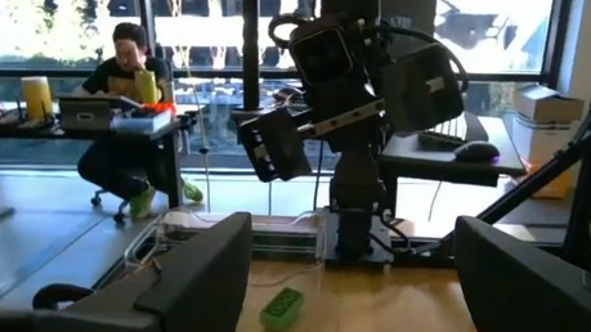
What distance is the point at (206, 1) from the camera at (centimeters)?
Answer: 324.8 cm
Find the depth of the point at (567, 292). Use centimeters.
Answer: 6.3 cm
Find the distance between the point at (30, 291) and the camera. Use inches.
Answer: 83.2 in
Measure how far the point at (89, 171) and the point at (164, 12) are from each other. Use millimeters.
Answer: 1436 mm
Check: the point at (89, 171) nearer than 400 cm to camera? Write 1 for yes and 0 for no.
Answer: 1
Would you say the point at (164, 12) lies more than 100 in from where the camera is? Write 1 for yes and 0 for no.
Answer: 1
